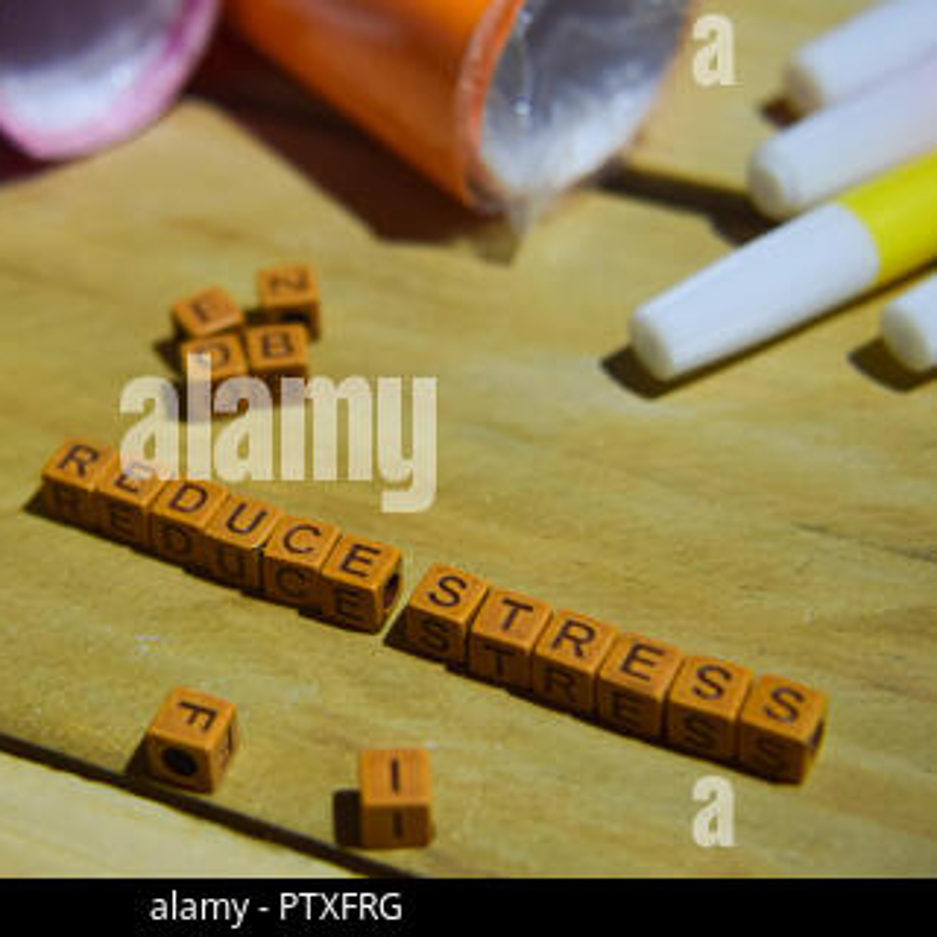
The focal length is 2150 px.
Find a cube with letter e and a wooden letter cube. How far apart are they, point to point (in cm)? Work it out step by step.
Cube with letter e: at (361, 584), depth: about 30.1 cm
Wooden letter cube: at (191, 739), depth: about 28.6 cm
Difference in the image plane: about 3.1 cm
Depth difference = 30.1 - 28.6 = 1.5 cm
Straight-line distance = sqrt(difference in the image plane^2 + depth difference^2) = sqrt(3.1^2 + 1.5^2) = 3.4 cm
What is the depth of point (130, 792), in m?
0.293
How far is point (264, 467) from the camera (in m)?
0.330
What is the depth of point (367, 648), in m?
0.305
